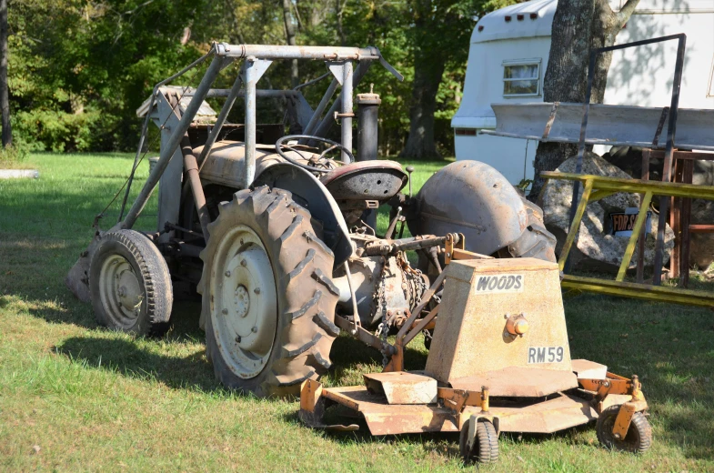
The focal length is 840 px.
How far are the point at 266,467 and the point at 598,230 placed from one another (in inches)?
219

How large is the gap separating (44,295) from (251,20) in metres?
29.1

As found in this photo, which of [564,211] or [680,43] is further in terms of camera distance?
[564,211]

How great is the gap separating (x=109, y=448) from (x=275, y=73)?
1198 inches

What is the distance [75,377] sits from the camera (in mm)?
4812

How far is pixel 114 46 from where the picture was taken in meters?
33.2

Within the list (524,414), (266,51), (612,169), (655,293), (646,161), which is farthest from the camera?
(612,169)

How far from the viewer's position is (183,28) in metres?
34.7

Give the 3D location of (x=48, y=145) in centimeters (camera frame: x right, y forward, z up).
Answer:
(-1257, 3441, 369)

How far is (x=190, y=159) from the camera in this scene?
5.96m

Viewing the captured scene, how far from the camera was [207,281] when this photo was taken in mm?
4980

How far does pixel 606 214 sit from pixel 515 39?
7758 mm

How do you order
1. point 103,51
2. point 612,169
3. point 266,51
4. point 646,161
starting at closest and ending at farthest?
point 266,51
point 646,161
point 612,169
point 103,51

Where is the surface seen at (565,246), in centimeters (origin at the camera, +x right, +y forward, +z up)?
(160, 648, -7)

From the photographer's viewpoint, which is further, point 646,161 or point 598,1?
point 598,1

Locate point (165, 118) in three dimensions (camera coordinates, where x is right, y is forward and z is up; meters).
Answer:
(-1.42, 6.27, 0.88)

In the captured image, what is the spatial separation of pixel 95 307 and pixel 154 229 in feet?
15.6

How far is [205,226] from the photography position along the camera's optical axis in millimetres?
5578

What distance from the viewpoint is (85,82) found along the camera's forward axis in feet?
111

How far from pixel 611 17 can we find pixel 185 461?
6993mm

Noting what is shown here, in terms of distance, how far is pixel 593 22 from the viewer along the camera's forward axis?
29.0ft

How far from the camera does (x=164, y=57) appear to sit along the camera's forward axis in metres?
34.0

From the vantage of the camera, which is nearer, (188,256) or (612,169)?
(188,256)
